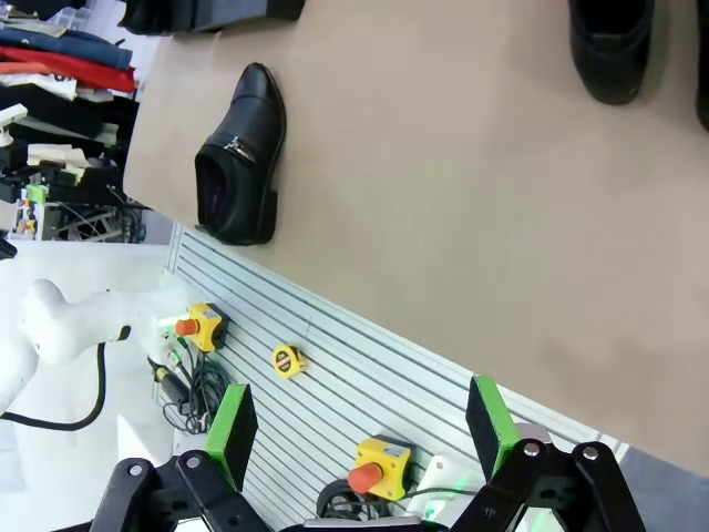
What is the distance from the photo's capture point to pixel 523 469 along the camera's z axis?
0.09 meters

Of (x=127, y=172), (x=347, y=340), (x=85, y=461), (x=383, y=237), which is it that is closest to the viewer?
(x=383, y=237)

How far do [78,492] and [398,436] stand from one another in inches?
90.03

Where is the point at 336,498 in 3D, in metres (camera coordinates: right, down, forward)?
(-0.032, 0.398, 0.635)

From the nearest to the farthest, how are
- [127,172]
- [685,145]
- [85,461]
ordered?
1. [685,145]
2. [127,172]
3. [85,461]

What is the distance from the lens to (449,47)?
1.276 feet

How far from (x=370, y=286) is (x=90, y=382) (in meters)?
2.01

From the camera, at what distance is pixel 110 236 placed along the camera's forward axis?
301.5cm

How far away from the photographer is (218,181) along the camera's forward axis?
1.678 feet

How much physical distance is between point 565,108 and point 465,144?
4.32 inches

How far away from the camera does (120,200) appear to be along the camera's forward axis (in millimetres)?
2664

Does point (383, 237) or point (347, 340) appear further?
point (347, 340)

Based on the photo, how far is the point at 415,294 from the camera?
423 mm

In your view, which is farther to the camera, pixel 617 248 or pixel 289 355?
pixel 289 355

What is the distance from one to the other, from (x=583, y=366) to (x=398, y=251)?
226mm

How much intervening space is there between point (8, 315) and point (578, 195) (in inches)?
79.62

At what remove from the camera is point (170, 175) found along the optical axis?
2.385 ft

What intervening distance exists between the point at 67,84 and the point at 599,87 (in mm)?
1775

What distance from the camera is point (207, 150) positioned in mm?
492

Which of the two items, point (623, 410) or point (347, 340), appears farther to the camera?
point (347, 340)

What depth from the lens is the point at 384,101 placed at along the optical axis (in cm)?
44.0

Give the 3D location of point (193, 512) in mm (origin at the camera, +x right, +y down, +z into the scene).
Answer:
(-45, 67, 92)

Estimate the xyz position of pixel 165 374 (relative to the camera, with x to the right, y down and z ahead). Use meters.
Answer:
(-0.499, 0.269, 0.964)
